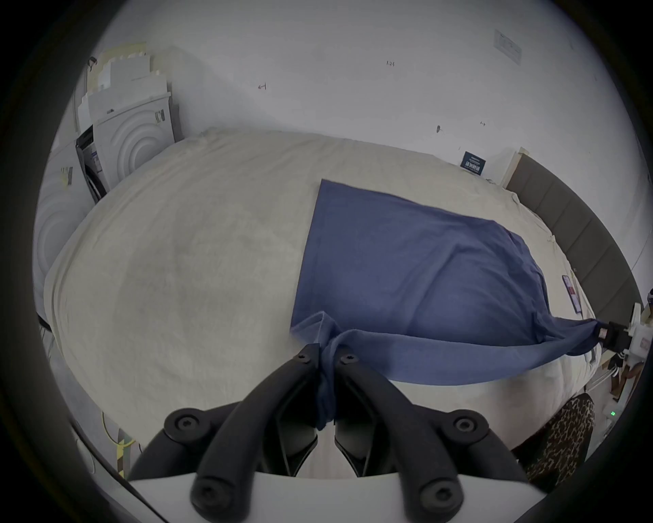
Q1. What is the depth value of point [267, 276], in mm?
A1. Around 255 mm

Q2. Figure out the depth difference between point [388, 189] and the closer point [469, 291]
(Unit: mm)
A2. Around 184 mm

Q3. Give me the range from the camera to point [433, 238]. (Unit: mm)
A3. Around 353 mm

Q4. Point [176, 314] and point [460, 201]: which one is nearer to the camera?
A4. Point [176, 314]

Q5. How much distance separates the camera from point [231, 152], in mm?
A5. Around 565 mm

